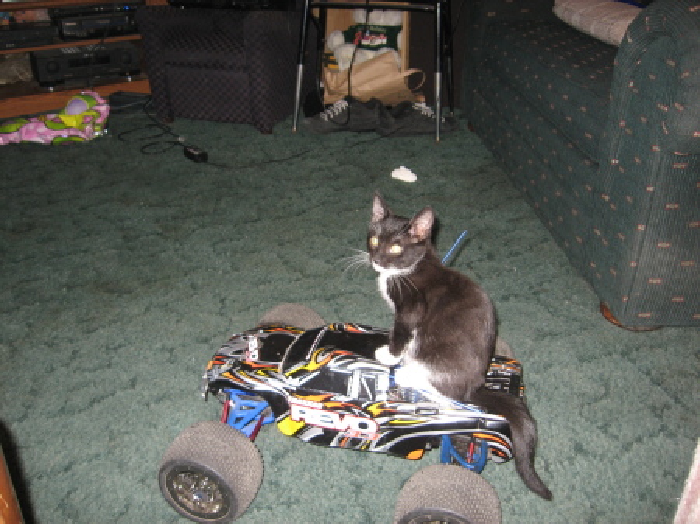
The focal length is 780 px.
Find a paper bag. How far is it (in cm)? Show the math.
Position in the image: (374, 81)
Edges: (324, 84), (423, 80)
Size in the image = √((423 - 324)² + (84 - 80)²) = 99 px
Physical size ≈ 32.6 cm
Depth = focal length · physical size / size in the image = 780 · 32.6 / 99 = 256.8 cm
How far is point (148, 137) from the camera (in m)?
2.473
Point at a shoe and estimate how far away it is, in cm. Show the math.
Position in the image: (413, 120)
Edges: (380, 122), (456, 120)
Size in the image = √((456 - 380)² + (122 - 120)²) = 76 px
Physical size ≈ 24.1 cm
Depth = focal length · physical size / size in the image = 780 · 24.1 / 76 = 247.3 cm
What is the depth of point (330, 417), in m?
1.399
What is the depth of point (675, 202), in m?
1.562
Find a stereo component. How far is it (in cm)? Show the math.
Position in the image: (86, 62)
Edges: (31, 67), (140, 58)
Size in the image = √((140 - 31)² + (67 - 58)²) = 109 px
Physical size ≈ 38.0 cm
Depth = focal length · physical size / size in the image = 780 · 38.0 / 109 = 271.9 cm
